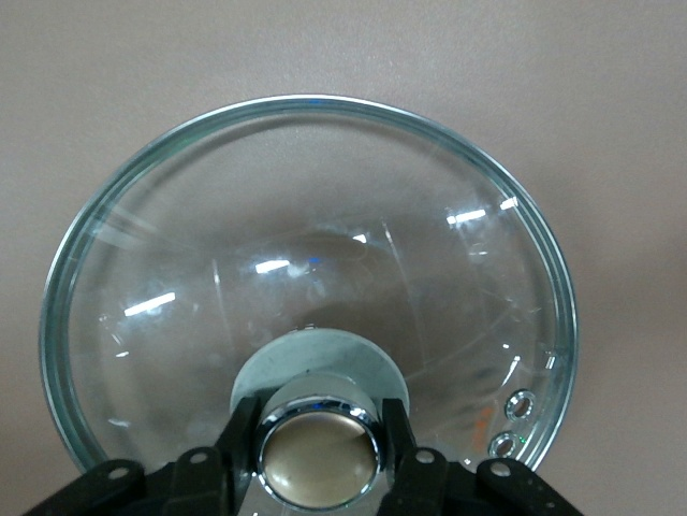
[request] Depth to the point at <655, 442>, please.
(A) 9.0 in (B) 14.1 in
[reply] (A)
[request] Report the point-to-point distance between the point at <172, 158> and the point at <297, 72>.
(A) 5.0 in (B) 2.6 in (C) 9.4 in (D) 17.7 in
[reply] (B)
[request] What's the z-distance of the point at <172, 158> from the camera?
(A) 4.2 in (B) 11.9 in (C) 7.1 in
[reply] (C)
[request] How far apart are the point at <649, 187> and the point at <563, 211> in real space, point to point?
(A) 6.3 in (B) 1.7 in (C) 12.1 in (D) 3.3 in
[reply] (B)
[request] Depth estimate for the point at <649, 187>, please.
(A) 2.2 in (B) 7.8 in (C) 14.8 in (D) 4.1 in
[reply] (B)
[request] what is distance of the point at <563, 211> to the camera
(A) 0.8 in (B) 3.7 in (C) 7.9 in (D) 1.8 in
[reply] (C)
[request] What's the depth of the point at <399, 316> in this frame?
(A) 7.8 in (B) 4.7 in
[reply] (A)
